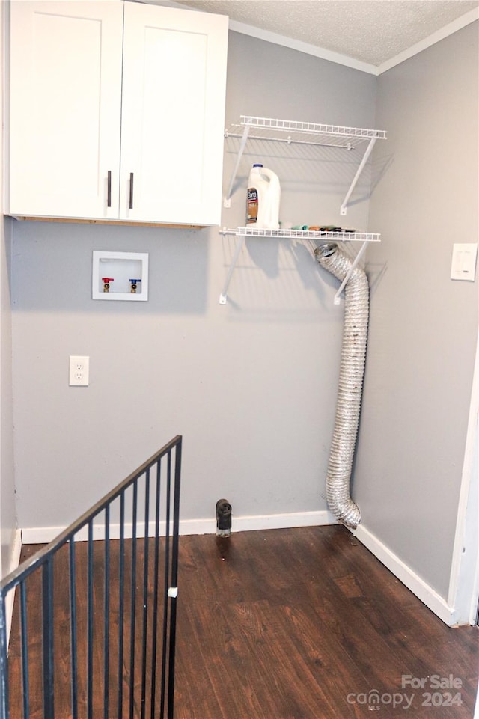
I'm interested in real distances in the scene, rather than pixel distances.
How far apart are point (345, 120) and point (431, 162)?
609mm

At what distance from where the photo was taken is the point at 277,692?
1.96 m

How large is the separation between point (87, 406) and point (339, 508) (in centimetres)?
132

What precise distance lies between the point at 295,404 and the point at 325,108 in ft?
4.68

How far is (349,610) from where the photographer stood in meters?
2.42

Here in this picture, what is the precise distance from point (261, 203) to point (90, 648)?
6.35 feet

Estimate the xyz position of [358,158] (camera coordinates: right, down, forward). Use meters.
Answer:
(0.58, -0.98, 2.98)

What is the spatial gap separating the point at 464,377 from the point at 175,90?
154 cm

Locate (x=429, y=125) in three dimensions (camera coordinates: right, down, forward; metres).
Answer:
(0.78, -0.95, 2.49)

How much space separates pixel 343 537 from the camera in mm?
3055

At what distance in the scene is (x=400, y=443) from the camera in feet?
8.90

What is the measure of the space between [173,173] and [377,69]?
4.00 ft

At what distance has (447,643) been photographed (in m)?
2.24

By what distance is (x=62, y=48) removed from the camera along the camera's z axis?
2.22 metres

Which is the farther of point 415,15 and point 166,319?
point 166,319

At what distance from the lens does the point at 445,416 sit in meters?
2.39

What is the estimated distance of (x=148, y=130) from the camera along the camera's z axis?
92.7 inches

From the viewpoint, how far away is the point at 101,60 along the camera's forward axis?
2.26m

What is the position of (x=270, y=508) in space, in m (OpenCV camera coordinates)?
(0.16, 0.76, 3.11)

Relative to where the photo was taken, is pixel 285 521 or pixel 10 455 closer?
pixel 10 455
